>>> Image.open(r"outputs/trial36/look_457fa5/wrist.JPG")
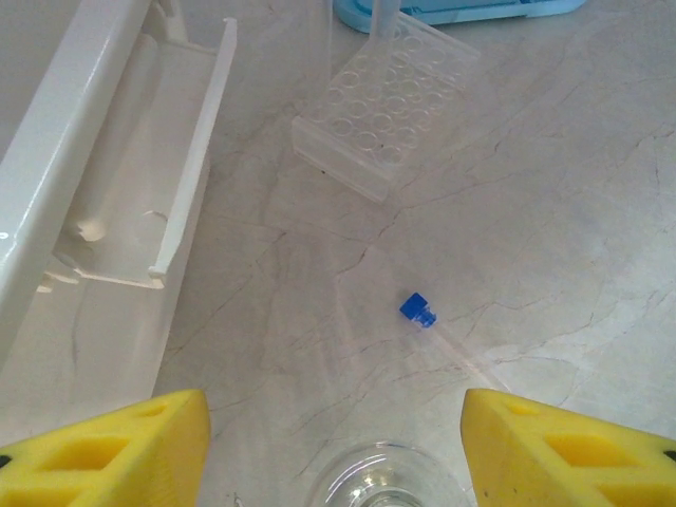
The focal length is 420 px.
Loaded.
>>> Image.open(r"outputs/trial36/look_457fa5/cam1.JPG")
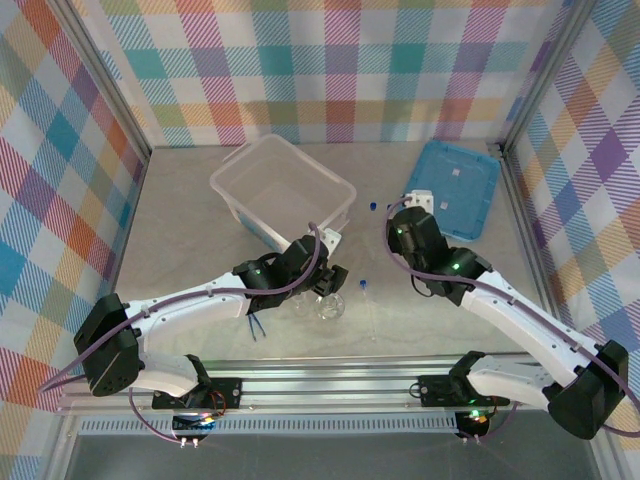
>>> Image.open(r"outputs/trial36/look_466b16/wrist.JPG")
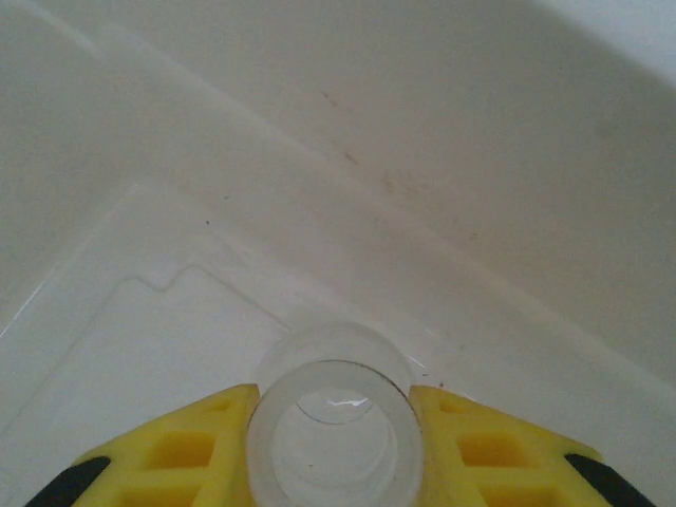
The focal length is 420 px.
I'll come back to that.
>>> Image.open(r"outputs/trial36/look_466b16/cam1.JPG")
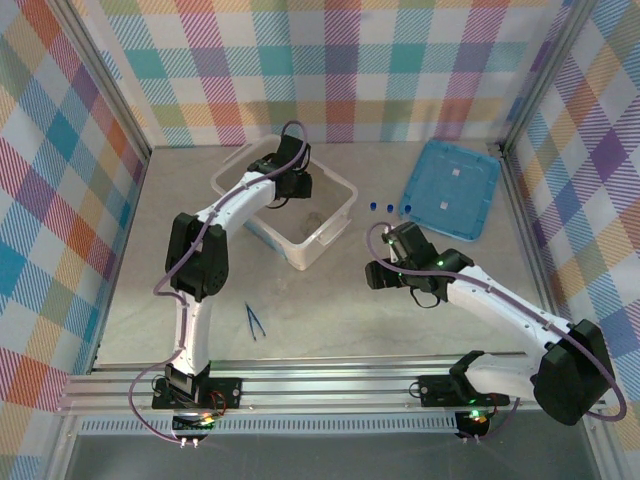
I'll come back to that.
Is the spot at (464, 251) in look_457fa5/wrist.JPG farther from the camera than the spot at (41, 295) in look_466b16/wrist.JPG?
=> Yes
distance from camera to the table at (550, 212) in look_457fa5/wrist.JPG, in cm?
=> 29.3 centimeters
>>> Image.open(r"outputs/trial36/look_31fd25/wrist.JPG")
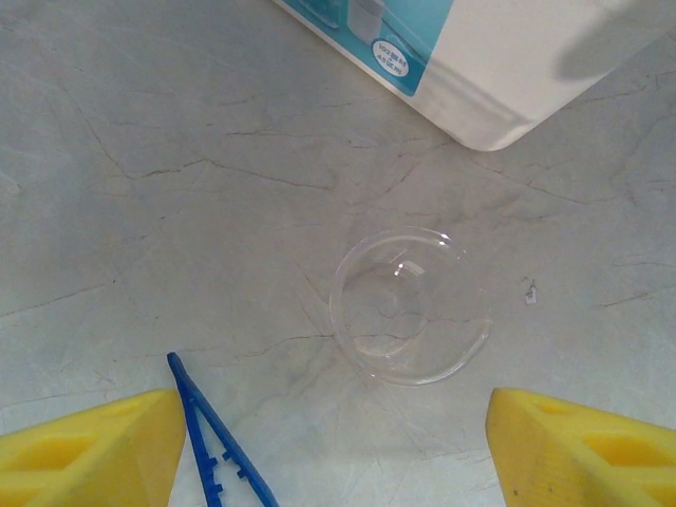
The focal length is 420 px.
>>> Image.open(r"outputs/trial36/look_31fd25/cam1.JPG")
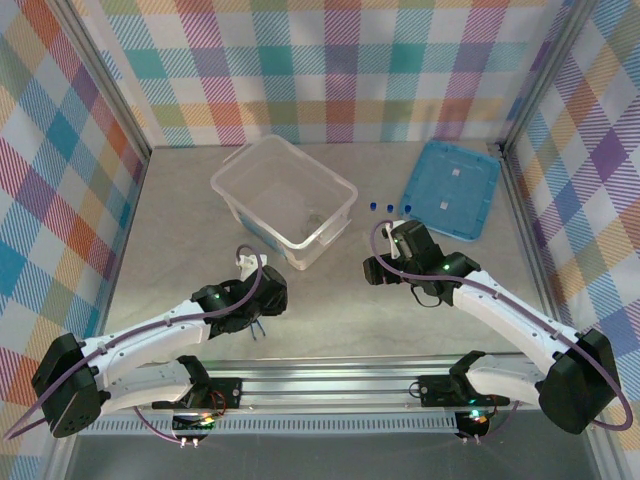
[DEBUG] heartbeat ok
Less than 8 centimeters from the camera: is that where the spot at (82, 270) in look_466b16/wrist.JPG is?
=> No
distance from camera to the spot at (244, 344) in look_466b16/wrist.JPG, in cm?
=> 18.9 centimeters
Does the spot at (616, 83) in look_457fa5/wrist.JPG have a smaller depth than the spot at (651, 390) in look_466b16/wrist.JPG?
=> No
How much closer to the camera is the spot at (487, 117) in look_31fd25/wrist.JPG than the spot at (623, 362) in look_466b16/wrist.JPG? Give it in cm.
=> 2.7 centimeters
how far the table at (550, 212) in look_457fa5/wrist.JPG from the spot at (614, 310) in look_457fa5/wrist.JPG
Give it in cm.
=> 7.6 centimeters
